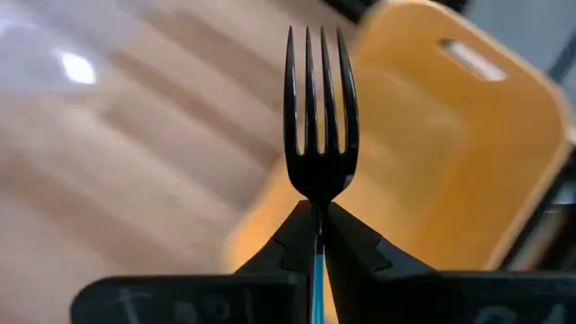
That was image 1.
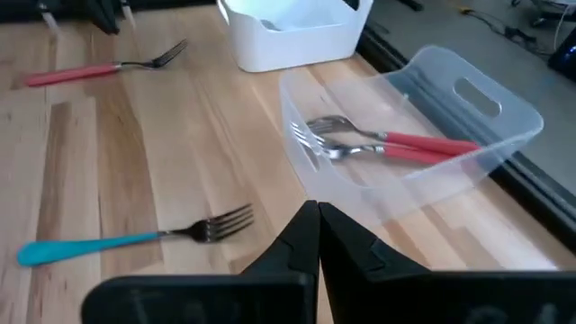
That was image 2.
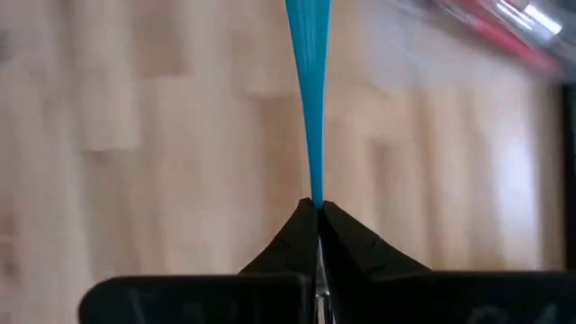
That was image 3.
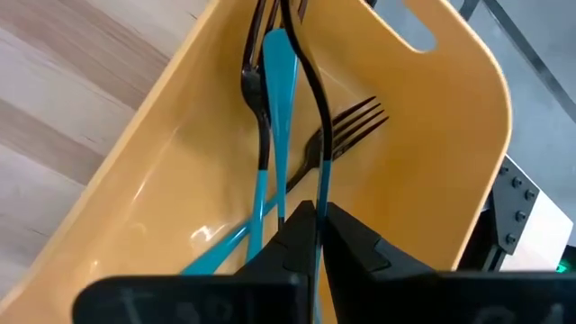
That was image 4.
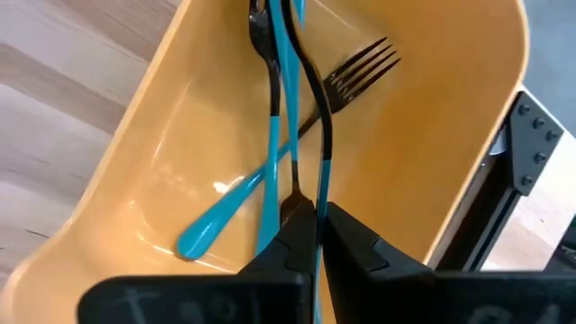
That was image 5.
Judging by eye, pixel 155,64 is 11.2 cm from the camera.
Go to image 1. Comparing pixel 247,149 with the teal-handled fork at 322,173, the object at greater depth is pixel 247,149.
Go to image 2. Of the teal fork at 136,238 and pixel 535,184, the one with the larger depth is pixel 535,184.
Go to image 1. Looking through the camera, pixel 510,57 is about 17.5 cm away.
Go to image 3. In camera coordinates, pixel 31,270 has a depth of 20.9 cm.
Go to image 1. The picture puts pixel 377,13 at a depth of 17.3 cm.
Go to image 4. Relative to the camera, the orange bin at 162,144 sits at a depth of 15.1 cm.
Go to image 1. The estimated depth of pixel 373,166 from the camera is 24.6 cm.
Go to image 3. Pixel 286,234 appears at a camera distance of 7.7 cm.
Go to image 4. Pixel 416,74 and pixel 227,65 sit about 10.1 cm from each other.
